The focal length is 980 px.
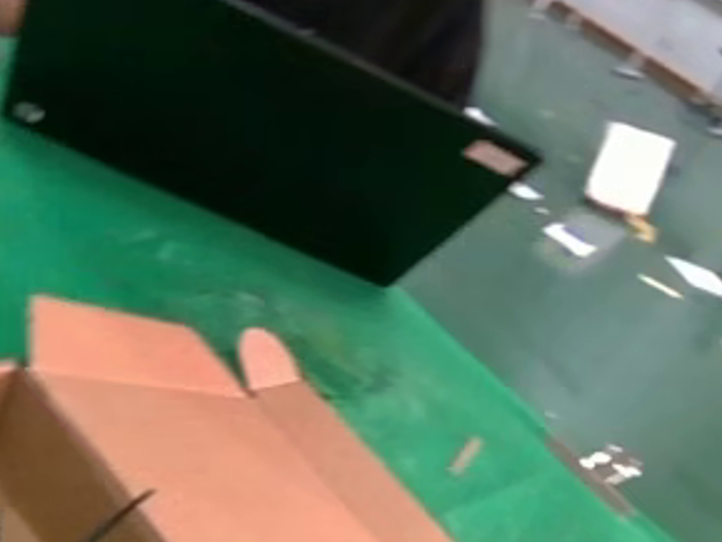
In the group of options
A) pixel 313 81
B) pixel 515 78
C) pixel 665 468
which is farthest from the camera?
pixel 515 78

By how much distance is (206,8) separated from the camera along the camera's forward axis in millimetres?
560

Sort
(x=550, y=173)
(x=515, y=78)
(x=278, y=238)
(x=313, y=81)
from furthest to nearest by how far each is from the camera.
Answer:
(x=515, y=78)
(x=550, y=173)
(x=278, y=238)
(x=313, y=81)

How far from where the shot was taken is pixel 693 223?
459.3 cm

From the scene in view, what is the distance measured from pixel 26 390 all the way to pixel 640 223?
159.29 inches

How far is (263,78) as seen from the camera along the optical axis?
0.60 meters

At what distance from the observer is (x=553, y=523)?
1.998 feet

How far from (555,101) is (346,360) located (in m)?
4.91

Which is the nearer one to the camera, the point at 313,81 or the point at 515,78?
the point at 313,81

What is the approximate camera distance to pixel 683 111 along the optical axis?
6302 millimetres

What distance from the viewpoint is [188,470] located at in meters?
0.42

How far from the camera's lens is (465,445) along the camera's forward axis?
2.080ft

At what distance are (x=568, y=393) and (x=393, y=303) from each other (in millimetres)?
1915

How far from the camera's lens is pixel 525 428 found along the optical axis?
0.69 meters

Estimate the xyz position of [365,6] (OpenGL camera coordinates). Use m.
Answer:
(0.003, 0.237, -0.882)

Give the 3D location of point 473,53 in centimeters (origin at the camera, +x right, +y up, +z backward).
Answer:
(10.6, 20.9, -95.9)

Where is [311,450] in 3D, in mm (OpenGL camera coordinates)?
(-28, -99, -540)

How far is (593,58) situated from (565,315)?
4.04m

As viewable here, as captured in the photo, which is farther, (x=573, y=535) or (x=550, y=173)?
(x=550, y=173)

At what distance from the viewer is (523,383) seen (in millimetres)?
2517

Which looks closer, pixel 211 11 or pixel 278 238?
pixel 211 11

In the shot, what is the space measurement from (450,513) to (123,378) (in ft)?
0.70

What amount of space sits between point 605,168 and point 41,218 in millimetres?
3702
